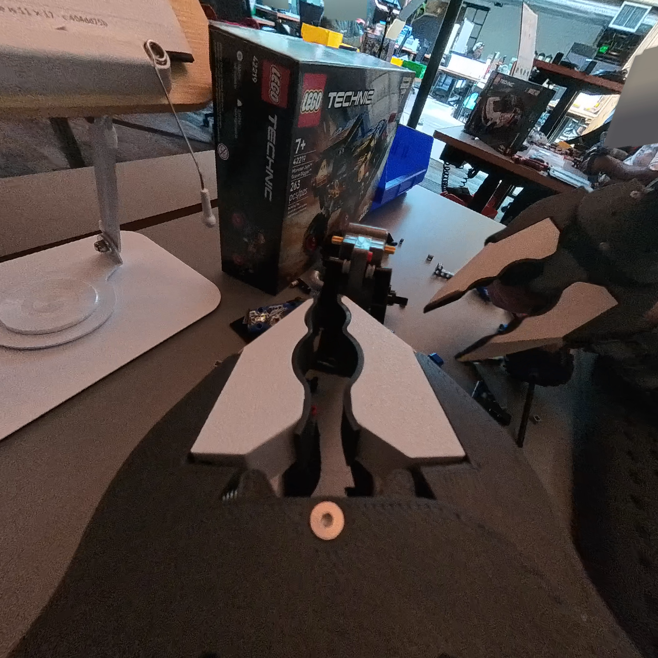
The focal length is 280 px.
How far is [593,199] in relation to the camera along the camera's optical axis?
18.5 cm

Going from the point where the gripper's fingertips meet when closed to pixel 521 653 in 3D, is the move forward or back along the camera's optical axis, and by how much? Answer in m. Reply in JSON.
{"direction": "back", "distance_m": 0.115}

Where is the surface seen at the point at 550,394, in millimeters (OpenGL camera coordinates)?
(233, -69, -290)

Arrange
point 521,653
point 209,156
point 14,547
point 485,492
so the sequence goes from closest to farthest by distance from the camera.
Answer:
1. point 521,653
2. point 485,492
3. point 14,547
4. point 209,156

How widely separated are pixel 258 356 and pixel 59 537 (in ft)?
0.541

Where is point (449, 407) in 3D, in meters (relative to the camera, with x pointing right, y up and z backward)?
(0.033, -0.021, -0.075)

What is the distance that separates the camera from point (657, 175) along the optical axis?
1.193 meters

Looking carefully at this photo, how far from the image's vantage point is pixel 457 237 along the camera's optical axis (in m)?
0.500

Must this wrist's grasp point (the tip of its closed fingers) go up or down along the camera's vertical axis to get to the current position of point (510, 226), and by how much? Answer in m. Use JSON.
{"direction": "up", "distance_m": 0.057}

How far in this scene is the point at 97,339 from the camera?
0.726 ft

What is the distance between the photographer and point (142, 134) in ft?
7.333

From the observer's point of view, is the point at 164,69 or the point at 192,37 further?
the point at 192,37

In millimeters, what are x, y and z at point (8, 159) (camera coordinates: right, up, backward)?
(-1869, 985, -1608)

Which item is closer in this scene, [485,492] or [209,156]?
[485,492]

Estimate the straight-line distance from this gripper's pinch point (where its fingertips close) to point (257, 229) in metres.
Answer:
0.142

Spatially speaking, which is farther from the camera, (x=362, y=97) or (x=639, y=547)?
(x=362, y=97)

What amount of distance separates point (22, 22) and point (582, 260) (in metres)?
0.331

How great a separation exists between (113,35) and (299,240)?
17.1cm

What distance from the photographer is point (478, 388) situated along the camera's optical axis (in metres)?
0.270

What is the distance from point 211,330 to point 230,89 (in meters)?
0.183

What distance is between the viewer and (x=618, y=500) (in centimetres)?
20.4

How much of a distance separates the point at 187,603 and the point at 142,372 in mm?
214

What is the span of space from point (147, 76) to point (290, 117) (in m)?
0.082

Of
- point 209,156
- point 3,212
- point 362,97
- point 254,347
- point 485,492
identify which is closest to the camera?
point 485,492

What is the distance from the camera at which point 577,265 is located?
0.195m

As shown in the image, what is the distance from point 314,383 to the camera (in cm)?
22.9

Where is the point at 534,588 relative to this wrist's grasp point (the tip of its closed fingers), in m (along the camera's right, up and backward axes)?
(0.031, -0.055, 0.110)
